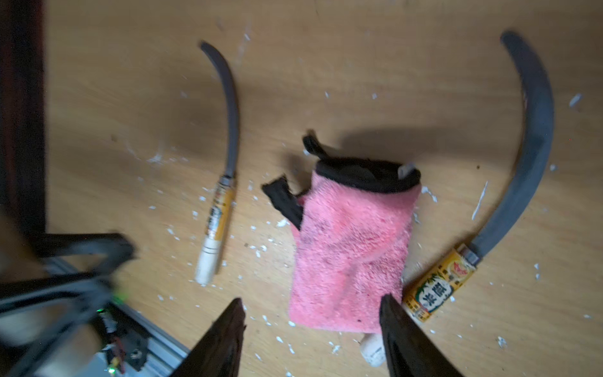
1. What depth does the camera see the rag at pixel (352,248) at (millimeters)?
Around 168 mm
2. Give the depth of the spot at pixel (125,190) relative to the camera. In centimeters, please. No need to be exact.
Around 36 cm
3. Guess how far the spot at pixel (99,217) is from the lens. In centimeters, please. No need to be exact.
Around 40 cm
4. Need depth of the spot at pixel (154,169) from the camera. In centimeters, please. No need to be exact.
Around 33 cm
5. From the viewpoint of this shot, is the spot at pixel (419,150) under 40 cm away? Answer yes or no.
Yes
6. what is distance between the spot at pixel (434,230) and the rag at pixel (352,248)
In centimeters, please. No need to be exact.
Around 8 cm
